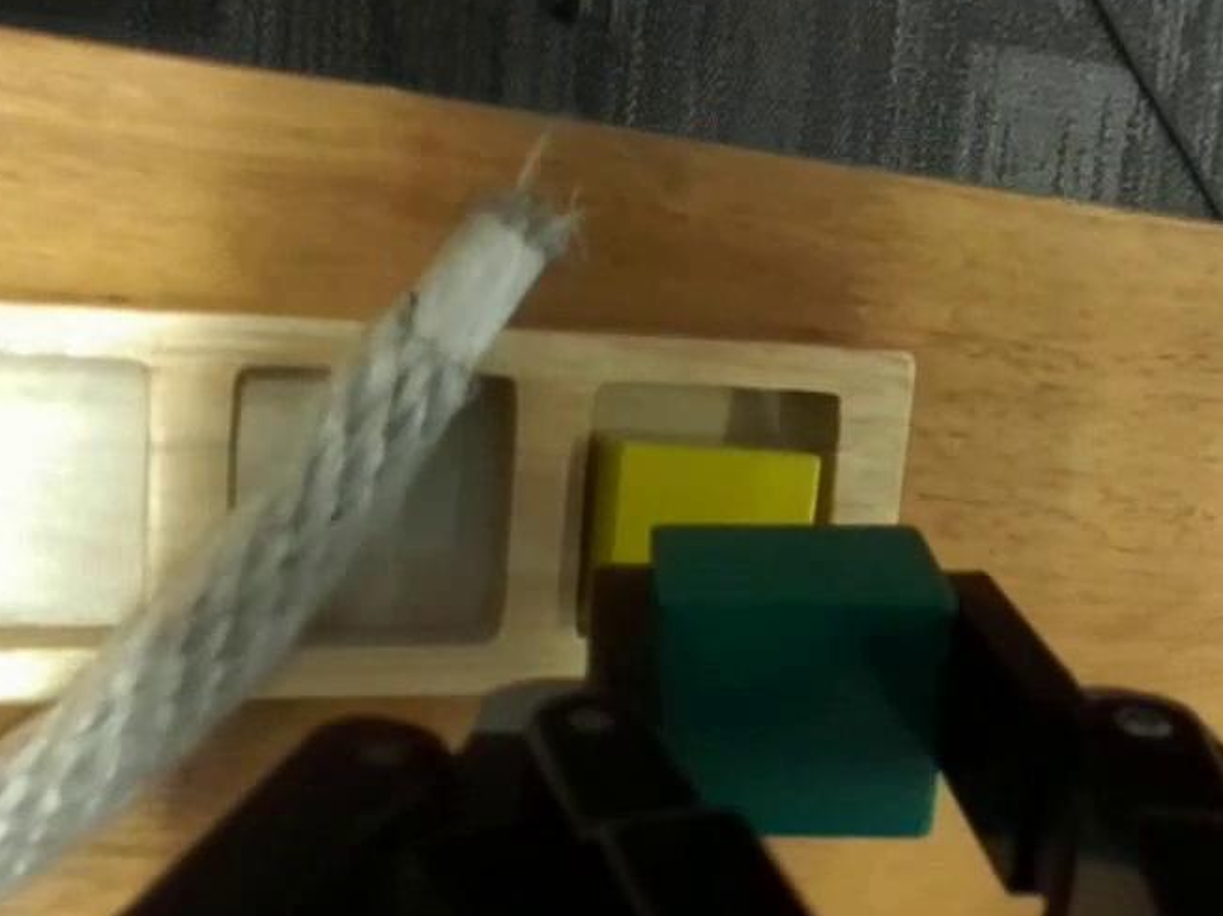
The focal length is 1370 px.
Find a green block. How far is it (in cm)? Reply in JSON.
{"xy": [805, 713], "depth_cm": 15.5}
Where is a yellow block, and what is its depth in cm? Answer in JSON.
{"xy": [709, 488], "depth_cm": 20.4}
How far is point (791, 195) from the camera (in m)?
0.212
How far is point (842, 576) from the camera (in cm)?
15.7
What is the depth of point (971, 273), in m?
0.222
